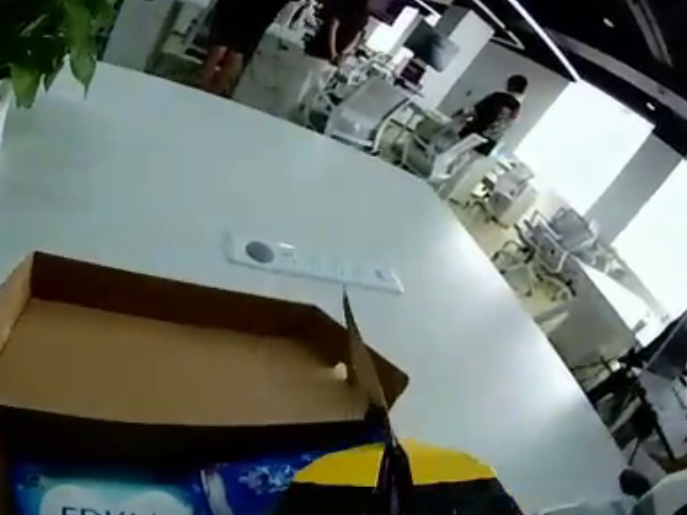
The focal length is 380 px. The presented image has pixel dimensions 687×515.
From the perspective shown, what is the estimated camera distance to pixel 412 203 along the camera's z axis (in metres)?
1.004

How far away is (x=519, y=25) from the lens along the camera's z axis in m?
5.043

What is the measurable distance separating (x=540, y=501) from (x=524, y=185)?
190.30 inches

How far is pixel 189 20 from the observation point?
8.571ft

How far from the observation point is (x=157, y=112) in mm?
653

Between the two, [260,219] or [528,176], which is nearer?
[260,219]

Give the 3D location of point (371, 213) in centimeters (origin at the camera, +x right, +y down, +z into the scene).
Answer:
(6.0, -9.3, 80.1)

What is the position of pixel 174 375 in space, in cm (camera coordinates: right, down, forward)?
(-12.7, 8.4, 24.8)

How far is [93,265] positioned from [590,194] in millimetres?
5634

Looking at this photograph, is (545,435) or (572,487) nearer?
(572,487)

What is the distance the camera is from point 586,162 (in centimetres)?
453.3

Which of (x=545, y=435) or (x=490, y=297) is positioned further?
(x=490, y=297)

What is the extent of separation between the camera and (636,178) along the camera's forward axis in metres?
3.968

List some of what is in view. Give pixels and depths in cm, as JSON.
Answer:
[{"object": "wide white tabletop", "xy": [153, 173], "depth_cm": 51.2}]

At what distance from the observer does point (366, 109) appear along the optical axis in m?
2.510

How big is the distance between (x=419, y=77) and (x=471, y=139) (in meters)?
1.295

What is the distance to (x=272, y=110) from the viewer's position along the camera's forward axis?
2.809 m

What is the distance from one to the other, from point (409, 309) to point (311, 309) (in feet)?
0.789
